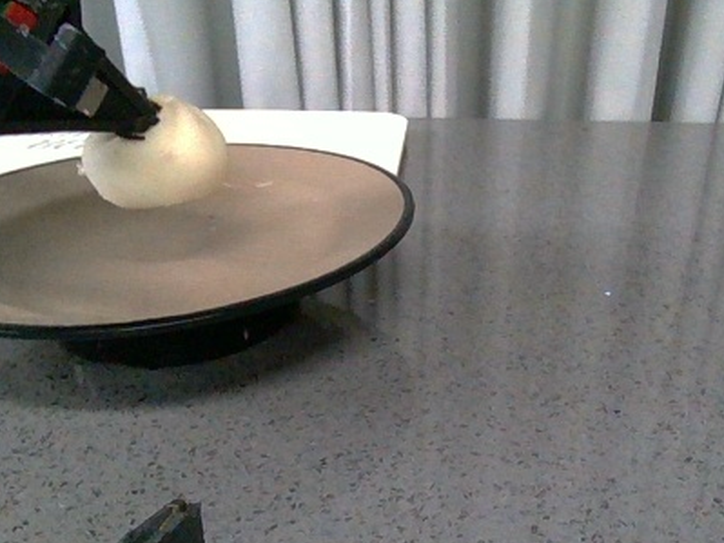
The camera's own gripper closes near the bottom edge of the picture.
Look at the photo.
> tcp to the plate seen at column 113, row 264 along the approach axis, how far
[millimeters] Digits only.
263
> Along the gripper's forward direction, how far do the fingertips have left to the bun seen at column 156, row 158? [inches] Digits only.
10.5
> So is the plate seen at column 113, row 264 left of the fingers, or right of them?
left
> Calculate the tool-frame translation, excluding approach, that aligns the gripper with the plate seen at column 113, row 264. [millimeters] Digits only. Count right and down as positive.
(-164, 70)
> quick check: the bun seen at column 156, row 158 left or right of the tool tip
left
